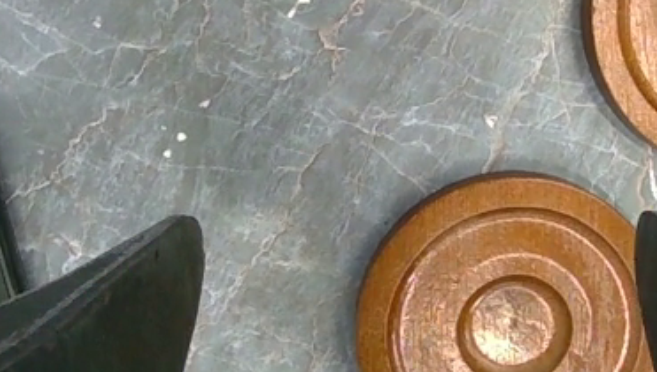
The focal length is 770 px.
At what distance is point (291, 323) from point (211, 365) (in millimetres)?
31

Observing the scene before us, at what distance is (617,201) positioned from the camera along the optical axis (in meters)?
0.263

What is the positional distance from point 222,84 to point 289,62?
0.023m

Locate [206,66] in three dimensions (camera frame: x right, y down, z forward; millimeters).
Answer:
(-39, -40, 257)

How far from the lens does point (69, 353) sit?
100 millimetres

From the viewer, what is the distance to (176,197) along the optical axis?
266 millimetres

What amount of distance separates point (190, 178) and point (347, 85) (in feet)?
0.200

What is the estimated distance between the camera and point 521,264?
258 mm

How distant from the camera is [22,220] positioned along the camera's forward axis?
268 mm

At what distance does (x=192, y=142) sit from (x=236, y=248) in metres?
0.039

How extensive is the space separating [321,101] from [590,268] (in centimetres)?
10.8

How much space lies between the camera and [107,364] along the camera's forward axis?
0.362 feet

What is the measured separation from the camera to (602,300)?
26.0cm

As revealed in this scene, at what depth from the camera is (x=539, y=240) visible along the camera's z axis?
0.839ft

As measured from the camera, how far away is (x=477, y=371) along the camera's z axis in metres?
0.267

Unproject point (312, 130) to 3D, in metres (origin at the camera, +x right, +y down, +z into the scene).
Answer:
(-0.005, -0.019, 0.260)

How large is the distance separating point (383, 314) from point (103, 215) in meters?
0.099

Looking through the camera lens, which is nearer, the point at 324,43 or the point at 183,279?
the point at 183,279

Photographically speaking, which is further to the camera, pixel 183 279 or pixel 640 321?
pixel 640 321

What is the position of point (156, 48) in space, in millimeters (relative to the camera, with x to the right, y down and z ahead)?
(-55, -45, 256)

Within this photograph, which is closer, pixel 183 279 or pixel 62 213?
pixel 183 279
